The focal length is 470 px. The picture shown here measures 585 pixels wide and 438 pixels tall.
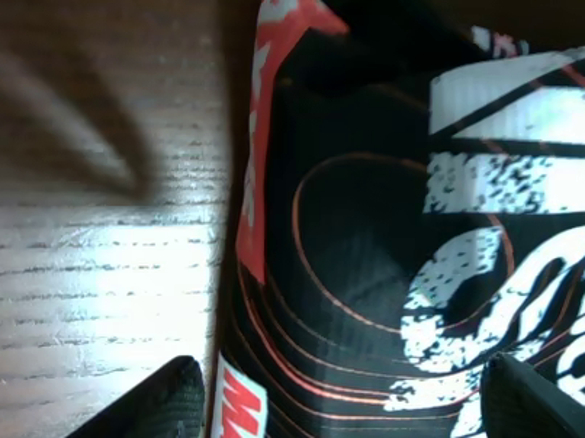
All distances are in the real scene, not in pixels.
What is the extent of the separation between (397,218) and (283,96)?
3.2 centimetres

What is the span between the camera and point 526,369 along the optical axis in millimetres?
79

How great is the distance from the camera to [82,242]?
0.391 feet

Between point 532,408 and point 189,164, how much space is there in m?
0.090

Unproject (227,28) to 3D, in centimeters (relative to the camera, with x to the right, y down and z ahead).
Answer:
(-1.4, -4.3, 10.7)

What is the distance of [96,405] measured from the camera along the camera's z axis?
143 mm

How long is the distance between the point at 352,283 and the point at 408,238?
0.015 metres

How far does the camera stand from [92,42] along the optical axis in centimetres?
10.1

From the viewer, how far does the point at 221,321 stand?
14.3cm

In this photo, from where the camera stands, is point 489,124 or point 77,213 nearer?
point 489,124

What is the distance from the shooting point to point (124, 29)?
0.101 m

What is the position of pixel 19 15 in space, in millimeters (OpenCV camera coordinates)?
(-52, -39, 95)

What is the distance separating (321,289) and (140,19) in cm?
6.7

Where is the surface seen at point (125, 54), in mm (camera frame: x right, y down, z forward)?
(-35, -35, 103)

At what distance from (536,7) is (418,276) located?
9.2 centimetres

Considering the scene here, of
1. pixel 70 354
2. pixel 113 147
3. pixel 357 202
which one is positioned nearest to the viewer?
pixel 357 202

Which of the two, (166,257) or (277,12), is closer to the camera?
(277,12)

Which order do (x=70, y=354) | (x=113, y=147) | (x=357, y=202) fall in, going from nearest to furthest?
(x=357, y=202) < (x=113, y=147) < (x=70, y=354)

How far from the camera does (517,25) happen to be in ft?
0.423

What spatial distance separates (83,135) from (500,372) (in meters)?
0.099

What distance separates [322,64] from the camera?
0.093m

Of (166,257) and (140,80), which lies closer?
(140,80)

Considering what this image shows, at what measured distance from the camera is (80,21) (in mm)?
98
